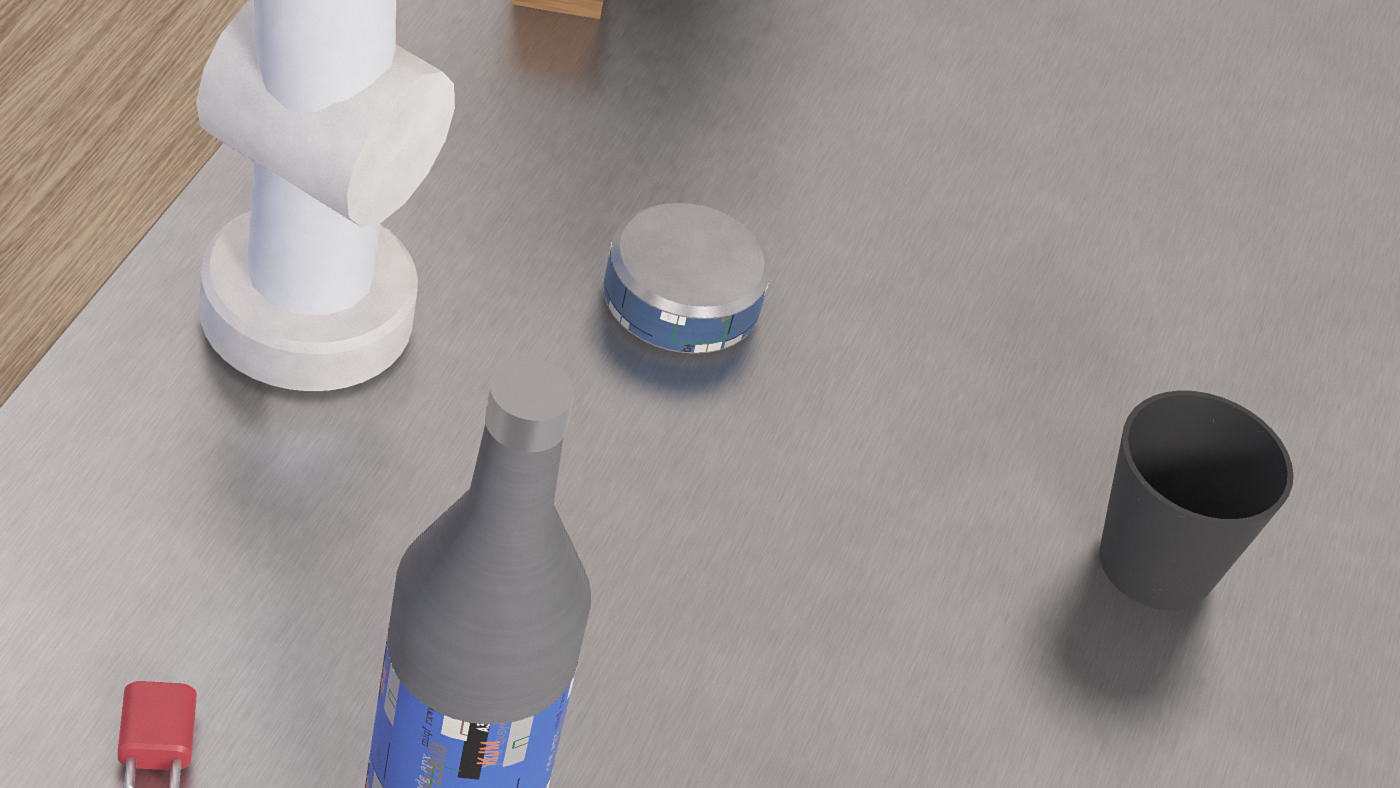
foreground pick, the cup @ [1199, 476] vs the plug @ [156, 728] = plug
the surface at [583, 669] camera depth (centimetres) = 124
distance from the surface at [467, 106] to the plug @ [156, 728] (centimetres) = 47
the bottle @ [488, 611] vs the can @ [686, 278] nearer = bottle
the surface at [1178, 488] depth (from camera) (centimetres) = 136
